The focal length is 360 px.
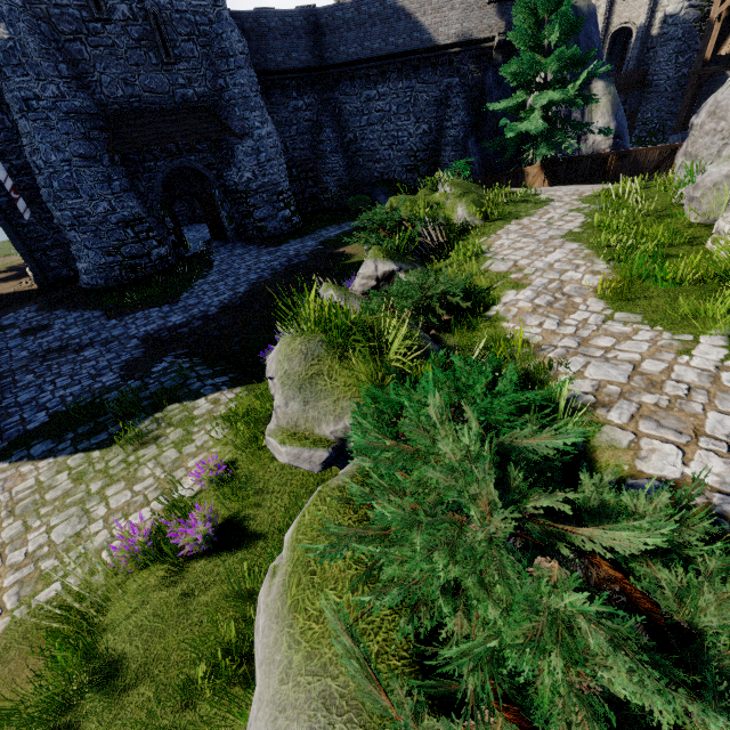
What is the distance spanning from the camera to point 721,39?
28.0m

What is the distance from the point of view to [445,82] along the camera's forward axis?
21562mm

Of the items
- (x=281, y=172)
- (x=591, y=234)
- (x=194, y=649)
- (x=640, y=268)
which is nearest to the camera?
(x=194, y=649)

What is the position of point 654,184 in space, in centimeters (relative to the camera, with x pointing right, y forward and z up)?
(869, 1097, 543)

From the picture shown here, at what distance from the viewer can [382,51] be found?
831 inches

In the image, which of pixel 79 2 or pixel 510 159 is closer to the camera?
pixel 79 2

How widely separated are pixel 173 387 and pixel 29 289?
695 inches

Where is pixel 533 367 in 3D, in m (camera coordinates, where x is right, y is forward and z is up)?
(2.05, 4.45, -0.03)

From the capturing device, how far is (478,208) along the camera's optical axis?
10.4 metres

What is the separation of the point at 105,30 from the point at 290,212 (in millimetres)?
10467

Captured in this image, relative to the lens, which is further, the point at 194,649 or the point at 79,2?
the point at 79,2

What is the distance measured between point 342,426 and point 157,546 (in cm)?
311

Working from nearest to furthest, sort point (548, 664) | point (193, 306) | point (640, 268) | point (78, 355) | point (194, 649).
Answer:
point (548, 664), point (194, 649), point (640, 268), point (78, 355), point (193, 306)

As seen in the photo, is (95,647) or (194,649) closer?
(194,649)

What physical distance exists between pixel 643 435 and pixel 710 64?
43416 millimetres

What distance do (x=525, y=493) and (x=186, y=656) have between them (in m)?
4.04

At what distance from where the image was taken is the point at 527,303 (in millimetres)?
5957

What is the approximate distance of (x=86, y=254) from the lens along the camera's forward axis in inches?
651

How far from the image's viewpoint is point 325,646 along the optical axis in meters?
2.33

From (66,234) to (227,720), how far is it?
20.2 metres

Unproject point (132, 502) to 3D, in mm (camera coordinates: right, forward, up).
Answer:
(-3947, 6207, -2337)

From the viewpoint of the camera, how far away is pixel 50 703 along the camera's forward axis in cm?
359

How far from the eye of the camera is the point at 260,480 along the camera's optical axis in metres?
5.65
